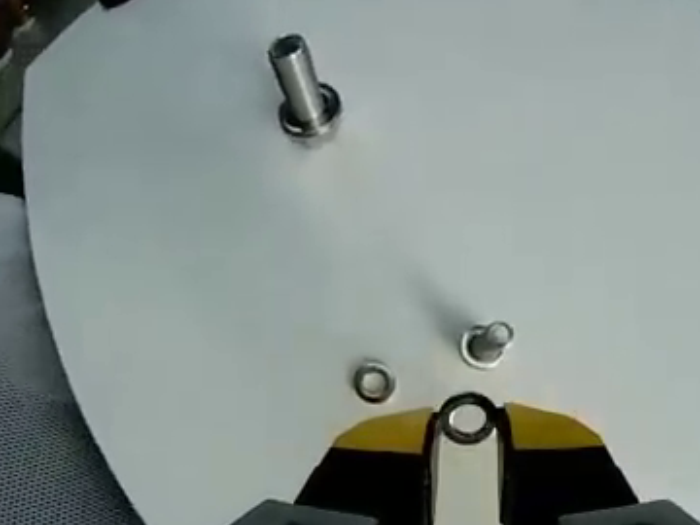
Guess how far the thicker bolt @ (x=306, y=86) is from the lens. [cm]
18.5 cm
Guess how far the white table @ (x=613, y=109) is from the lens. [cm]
20.0 cm
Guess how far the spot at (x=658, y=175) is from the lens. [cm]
18.3 cm
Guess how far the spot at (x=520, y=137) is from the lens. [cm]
20.4 cm
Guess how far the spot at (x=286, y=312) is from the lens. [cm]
19.8 cm
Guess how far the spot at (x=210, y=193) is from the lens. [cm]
22.6 cm
